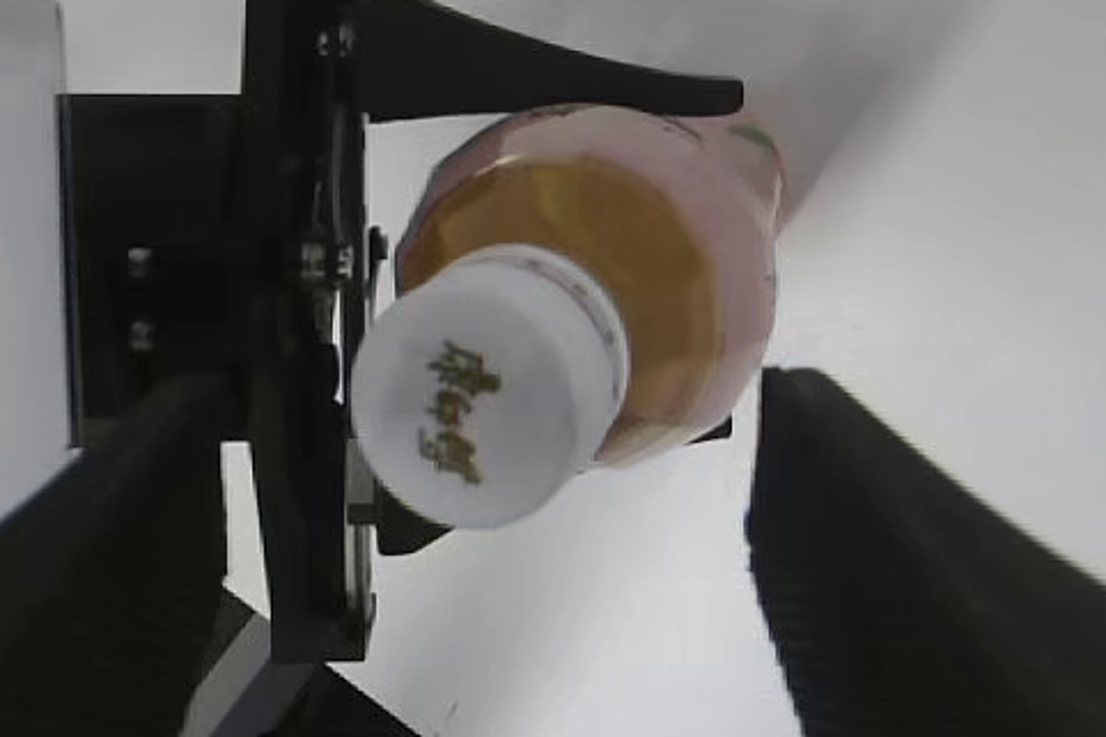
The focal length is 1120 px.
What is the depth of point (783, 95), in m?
0.331
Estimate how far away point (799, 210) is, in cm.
33.2
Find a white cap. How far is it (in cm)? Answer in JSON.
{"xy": [492, 373], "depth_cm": 11.7}
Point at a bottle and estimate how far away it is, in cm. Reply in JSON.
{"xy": [579, 317], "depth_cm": 12.3}
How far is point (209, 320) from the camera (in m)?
0.181
